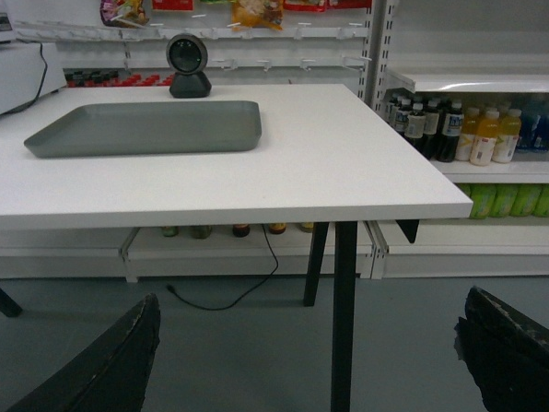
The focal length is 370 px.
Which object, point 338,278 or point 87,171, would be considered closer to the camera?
point 87,171

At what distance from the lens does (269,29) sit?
4.456 feet

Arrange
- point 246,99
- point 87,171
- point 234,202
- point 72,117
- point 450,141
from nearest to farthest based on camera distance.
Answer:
1. point 234,202
2. point 87,171
3. point 72,117
4. point 246,99
5. point 450,141

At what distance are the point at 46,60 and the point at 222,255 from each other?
0.781 m

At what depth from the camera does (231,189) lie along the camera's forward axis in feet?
1.465

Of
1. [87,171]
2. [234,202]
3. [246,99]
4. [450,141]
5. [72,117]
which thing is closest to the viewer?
[234,202]

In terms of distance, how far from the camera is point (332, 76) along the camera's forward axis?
1.463 m

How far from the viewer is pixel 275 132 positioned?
65.3 centimetres

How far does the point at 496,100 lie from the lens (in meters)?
1.398

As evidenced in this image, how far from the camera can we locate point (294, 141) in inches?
23.84

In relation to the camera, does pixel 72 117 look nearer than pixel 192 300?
Yes

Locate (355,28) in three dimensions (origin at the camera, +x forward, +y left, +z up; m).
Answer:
(1.375, -0.295, 0.652)

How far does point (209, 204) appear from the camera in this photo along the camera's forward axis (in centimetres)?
41.2

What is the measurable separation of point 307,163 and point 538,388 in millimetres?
460

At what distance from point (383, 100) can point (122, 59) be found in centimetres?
102.4

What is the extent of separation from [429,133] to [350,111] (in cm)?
69.2

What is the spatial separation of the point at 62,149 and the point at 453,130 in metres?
1.219

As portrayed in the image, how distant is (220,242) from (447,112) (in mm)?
931

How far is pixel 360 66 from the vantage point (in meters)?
1.446

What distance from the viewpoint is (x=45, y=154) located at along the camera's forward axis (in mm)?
539

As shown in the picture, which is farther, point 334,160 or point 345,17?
point 345,17

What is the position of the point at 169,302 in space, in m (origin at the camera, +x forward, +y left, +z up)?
(1.325, 0.378, -0.350)

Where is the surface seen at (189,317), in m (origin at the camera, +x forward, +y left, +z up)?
(1.264, 0.294, -0.385)
